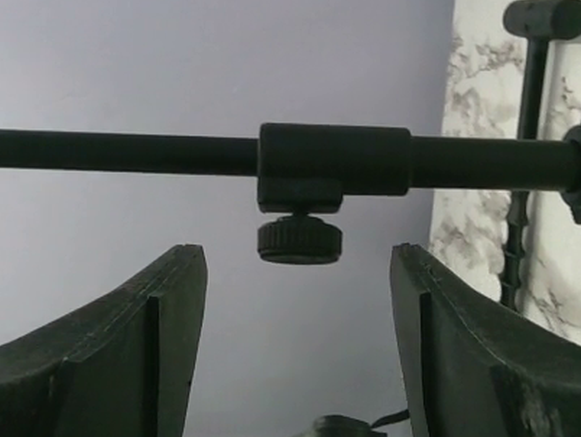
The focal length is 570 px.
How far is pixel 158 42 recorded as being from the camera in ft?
1.904

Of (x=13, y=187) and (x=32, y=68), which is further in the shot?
(x=13, y=187)

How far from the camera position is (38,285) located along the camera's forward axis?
0.675m

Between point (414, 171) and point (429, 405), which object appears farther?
point (414, 171)

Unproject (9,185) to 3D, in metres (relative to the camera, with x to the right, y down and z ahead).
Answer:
(-0.308, -0.036, 0.635)

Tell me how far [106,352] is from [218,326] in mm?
617

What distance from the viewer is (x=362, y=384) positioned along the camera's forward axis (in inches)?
28.05

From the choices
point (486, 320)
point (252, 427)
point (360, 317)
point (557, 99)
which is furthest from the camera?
point (252, 427)

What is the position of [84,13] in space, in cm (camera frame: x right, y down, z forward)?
(-20.9, -20.8, 57.4)

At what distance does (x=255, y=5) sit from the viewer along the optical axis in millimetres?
563

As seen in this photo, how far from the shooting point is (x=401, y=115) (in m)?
0.595

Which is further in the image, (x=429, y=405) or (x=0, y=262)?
(x=0, y=262)

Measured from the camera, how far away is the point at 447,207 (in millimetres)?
534

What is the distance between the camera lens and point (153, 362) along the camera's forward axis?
0.105 meters

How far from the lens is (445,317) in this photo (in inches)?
3.64

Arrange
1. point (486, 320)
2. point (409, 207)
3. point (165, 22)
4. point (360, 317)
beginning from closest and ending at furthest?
1. point (486, 320)
2. point (165, 22)
3. point (409, 207)
4. point (360, 317)

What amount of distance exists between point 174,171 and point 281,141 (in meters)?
0.030

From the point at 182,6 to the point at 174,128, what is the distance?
0.411ft

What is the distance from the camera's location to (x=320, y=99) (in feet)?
1.943

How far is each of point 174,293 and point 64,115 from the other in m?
0.550

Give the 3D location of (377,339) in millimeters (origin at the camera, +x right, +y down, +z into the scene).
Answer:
(106, 145, 692)

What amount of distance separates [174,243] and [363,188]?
1.754 feet

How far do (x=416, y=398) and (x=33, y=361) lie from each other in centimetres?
7.6
